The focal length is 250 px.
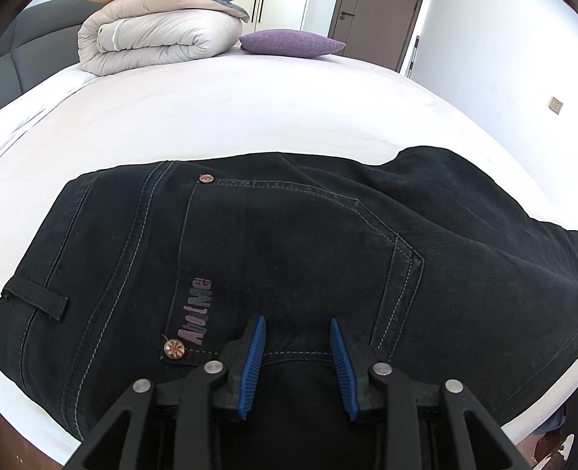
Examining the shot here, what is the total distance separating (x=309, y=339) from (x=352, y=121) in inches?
15.09

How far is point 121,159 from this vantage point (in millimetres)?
254

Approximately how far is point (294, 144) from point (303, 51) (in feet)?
3.16

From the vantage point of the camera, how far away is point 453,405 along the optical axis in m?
0.05

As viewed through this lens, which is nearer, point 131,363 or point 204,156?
point 131,363

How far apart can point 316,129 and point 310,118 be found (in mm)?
49

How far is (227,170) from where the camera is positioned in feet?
0.69

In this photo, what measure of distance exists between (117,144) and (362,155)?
13.40 inches

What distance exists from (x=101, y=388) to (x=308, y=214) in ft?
0.56

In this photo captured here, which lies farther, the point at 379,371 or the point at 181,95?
the point at 181,95

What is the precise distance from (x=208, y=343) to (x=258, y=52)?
48.00 inches

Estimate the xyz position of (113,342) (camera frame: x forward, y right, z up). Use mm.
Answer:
(107, -100, -57)

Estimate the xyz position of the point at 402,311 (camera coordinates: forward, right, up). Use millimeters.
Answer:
(142, 72, -48)

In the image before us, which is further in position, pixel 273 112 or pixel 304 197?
pixel 273 112

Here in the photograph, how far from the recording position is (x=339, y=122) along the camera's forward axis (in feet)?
1.25

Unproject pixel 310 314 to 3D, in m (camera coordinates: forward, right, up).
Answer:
(0.137, 0.012, -0.045)

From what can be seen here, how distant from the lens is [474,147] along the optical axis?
1.550ft

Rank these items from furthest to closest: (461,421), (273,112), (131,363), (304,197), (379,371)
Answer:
(273,112), (304,197), (131,363), (379,371), (461,421)

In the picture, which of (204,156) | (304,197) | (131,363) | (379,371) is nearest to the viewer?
(379,371)

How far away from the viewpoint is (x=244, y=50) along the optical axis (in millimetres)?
987

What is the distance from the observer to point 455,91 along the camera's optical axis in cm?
179.6

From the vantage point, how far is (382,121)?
42.7cm

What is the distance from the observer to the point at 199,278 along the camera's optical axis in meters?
0.14
